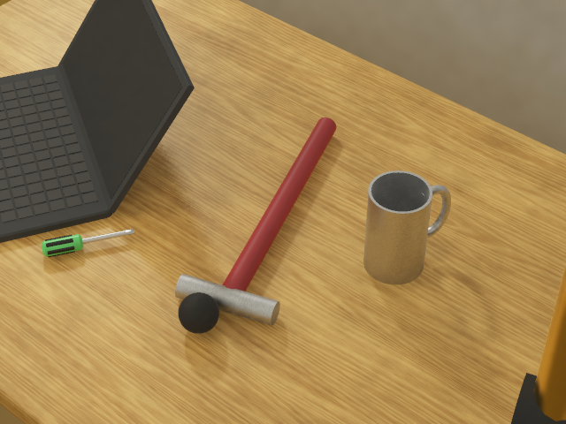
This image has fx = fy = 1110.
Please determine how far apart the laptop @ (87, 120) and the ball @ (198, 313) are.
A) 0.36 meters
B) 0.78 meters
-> A
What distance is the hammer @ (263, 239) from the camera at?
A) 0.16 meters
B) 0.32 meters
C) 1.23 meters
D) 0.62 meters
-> C
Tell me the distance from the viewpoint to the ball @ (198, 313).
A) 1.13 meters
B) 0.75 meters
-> A
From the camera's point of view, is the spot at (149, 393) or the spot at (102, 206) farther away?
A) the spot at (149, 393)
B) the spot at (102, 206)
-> B
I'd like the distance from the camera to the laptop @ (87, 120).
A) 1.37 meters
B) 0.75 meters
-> A
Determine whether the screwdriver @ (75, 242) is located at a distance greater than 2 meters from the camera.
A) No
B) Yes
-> A
